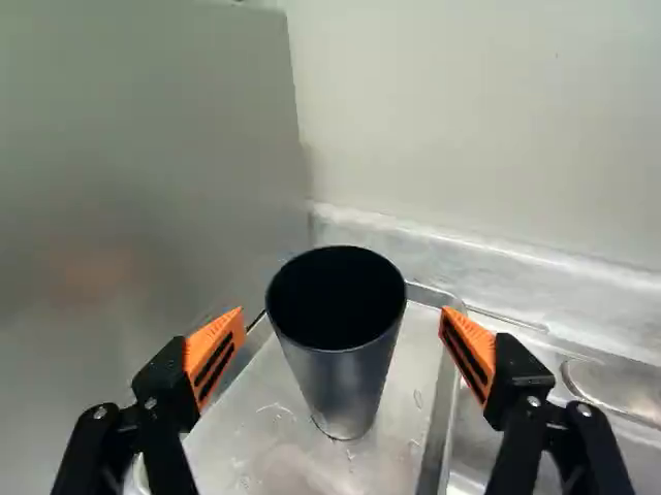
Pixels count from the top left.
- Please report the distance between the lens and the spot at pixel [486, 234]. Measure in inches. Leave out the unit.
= 13.1
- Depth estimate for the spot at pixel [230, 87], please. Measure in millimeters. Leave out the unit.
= 193
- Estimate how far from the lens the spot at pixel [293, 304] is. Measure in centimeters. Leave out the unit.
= 18.6
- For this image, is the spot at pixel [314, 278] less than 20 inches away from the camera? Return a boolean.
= true
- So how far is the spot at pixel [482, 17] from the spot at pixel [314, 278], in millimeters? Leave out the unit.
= 286
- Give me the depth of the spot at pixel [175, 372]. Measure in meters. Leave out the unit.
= 0.106
